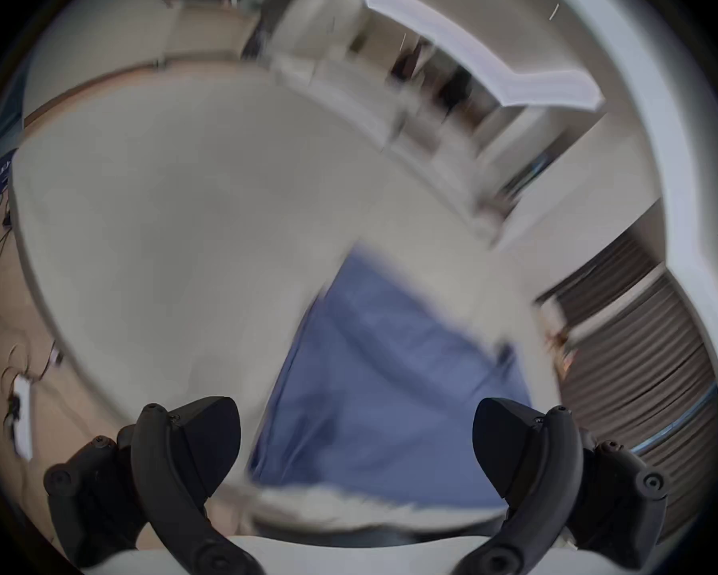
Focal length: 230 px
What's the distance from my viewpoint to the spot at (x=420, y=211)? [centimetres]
That's 71.1 centimetres.

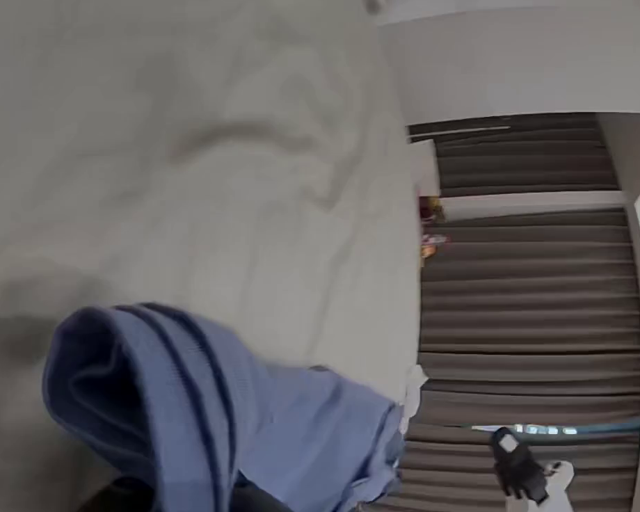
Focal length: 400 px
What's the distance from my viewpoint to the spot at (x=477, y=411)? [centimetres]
That's 292.2 centimetres.

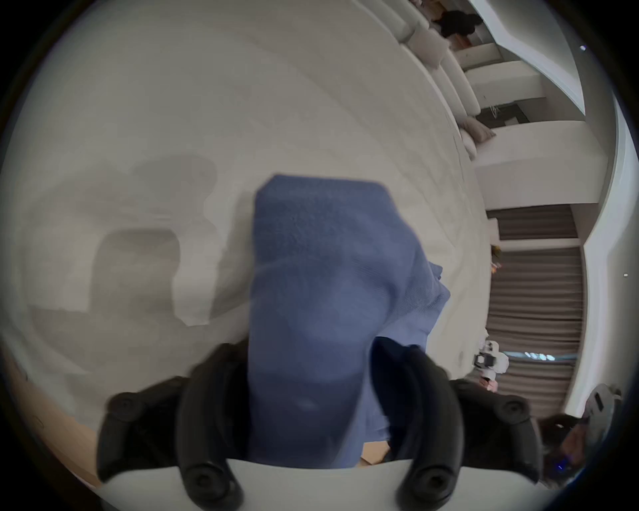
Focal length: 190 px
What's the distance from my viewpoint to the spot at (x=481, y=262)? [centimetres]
That's 66.0 centimetres.

